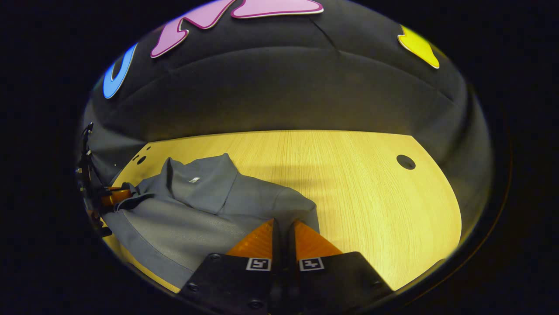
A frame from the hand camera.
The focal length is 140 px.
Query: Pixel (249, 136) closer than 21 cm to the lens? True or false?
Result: False
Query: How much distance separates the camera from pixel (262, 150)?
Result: 28.4 cm
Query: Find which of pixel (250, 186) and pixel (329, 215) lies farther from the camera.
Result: Pixel (250, 186)
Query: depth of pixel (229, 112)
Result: 28.6 cm
